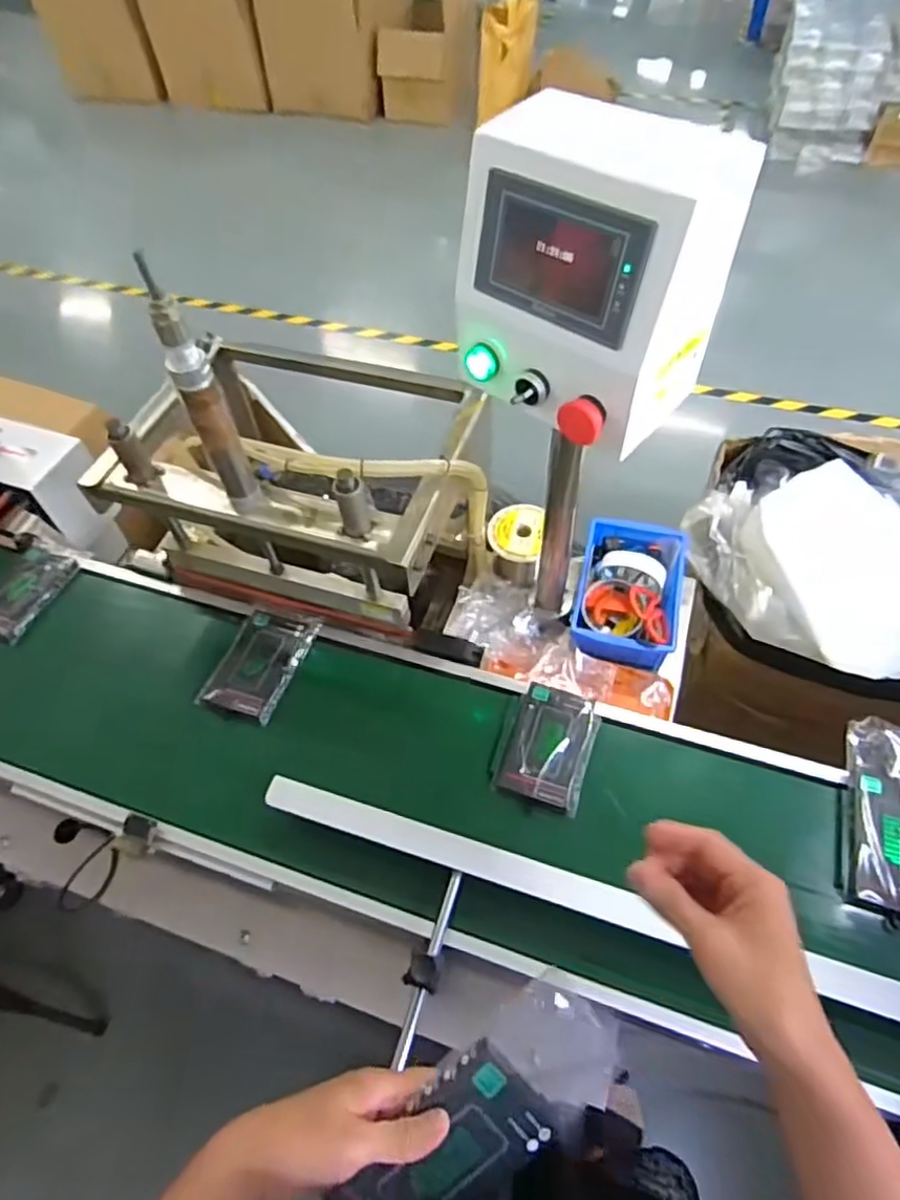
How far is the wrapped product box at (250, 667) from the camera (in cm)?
84.0
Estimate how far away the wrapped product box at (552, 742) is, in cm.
75.8
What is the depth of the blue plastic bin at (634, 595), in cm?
93.3
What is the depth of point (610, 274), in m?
0.471
